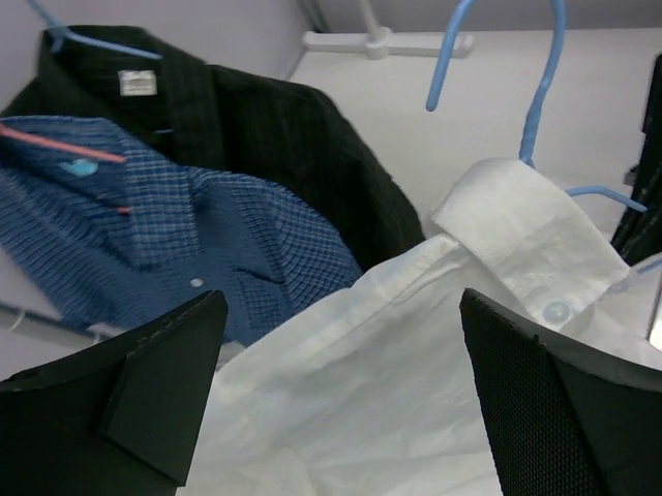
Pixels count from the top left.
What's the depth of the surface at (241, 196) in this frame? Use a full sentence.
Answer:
The z-distance from the camera to the surface at (241, 196) is 32.9 centimetres.
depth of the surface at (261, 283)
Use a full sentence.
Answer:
Relative to the camera, the surface at (261, 283) sits at a depth of 47.5 centimetres.
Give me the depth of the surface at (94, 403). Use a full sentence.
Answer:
The surface at (94, 403) has a depth from the camera of 7.3 centimetres.
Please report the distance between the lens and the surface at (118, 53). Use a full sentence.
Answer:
From the viewpoint of this photo, the surface at (118, 53) is 34.2 centimetres away.
